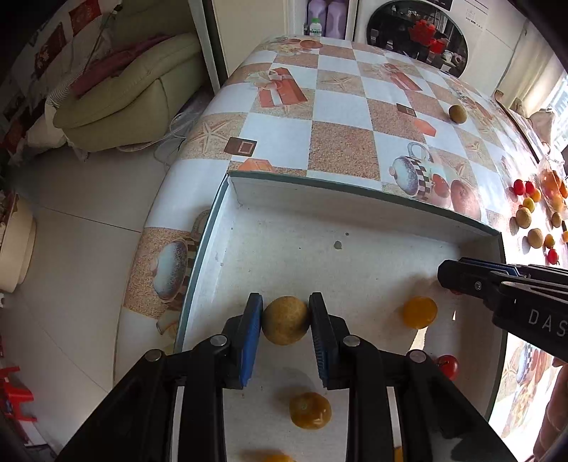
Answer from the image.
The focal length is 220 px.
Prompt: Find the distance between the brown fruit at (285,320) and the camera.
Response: around 103 mm

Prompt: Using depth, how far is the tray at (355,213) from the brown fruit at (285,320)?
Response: around 82 mm

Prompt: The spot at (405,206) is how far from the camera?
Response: around 121 mm

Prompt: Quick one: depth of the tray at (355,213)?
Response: around 139 mm

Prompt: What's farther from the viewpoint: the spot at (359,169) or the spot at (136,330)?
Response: the spot at (359,169)

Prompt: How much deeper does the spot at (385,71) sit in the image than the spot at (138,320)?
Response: around 117 mm

